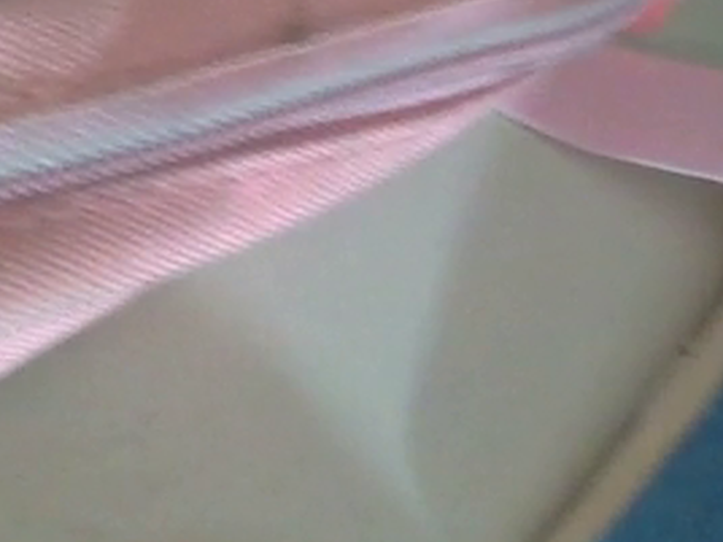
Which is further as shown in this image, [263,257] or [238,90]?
[263,257]

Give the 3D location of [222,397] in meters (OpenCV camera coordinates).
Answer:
(-0.021, 0.019, 0.160)

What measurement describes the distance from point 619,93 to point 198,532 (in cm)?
12.5

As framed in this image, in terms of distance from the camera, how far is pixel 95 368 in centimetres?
14.8

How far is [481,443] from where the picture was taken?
0.189 meters

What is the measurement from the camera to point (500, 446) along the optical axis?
0.629 feet

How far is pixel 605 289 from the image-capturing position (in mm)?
212

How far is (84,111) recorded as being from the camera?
0.307 ft

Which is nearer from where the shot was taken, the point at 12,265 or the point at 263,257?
the point at 12,265

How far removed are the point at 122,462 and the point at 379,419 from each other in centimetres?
4.6

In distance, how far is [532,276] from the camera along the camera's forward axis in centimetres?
20.1

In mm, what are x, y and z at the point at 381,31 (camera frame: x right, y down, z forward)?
(2, -25, 113)

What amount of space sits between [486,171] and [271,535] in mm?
77

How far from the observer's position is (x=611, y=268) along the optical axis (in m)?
0.213

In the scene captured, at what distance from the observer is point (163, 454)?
0.153 metres

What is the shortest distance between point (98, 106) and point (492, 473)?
0.118 meters

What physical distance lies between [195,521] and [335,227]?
0.053m

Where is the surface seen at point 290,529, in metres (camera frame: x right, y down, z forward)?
(-0.011, 0.040, 0.165)

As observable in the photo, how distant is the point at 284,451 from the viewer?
165mm

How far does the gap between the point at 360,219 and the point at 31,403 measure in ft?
0.208
